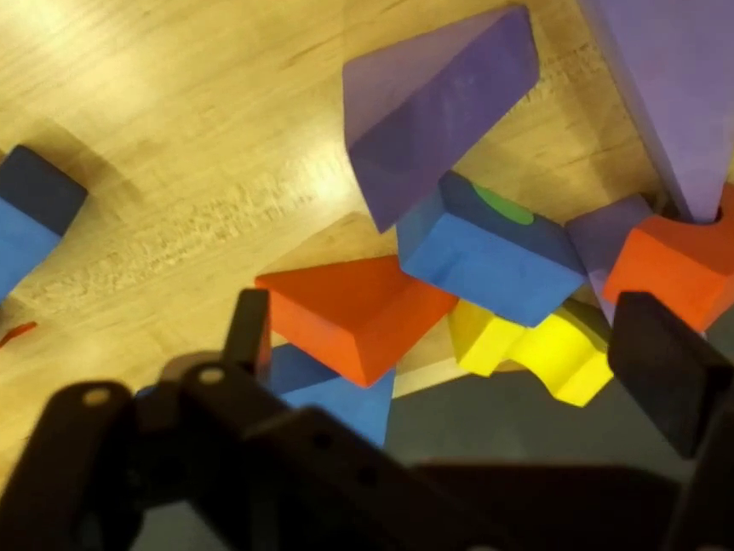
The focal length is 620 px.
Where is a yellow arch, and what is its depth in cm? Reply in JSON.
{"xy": [536, 347], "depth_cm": 32.3}
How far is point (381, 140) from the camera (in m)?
0.209
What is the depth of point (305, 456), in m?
0.086
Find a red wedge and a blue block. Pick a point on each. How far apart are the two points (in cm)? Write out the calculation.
Red wedge: at (354, 312), depth ≈ 29.5 cm
Blue block: at (499, 266), depth ≈ 27.4 cm
Offset across the image ≈ 6.7 cm
Depth offset = 29.5 - 27.4 = 2.1 cm
Distance = √(offset across the image² + depth offset²) = √(6.7² + 2.1²) = 7.0 cm
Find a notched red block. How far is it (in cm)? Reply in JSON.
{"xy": [707, 254], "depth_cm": 24.2}
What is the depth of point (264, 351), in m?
0.133
